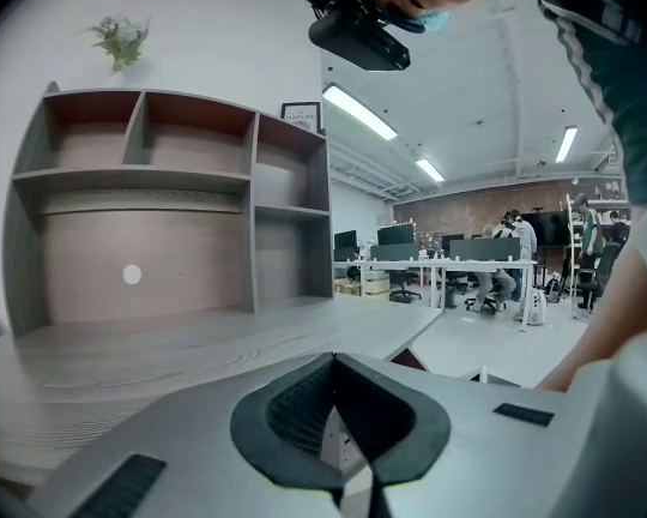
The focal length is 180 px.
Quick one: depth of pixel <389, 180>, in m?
around 4.324 m
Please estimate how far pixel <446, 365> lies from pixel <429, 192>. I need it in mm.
around 5133 mm
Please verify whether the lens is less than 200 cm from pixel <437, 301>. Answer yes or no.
no
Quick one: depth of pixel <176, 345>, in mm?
around 237 mm
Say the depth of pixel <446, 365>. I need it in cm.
around 122.2 cm
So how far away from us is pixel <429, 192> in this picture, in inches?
around 190.3 in
